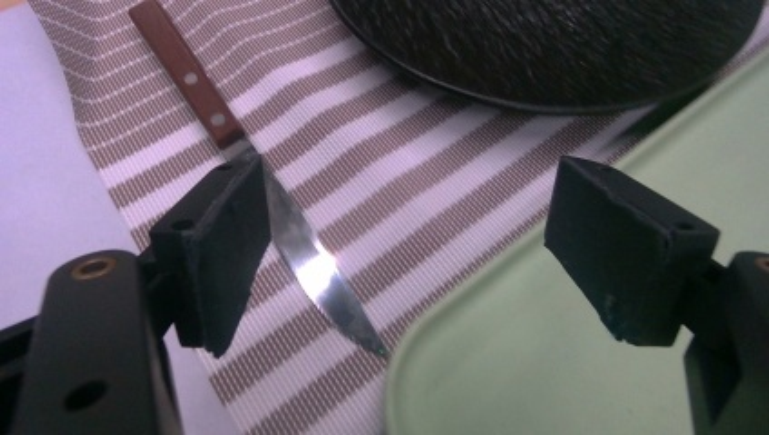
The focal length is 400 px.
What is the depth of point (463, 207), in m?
0.16
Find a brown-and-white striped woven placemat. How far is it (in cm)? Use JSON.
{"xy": [436, 198], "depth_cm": 16.0}
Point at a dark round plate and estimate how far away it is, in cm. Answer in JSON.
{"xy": [554, 46], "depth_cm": 17.4}
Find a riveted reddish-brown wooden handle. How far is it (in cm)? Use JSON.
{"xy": [202, 96], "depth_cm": 17.3}
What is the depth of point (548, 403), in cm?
12.7
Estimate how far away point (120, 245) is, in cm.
15.4
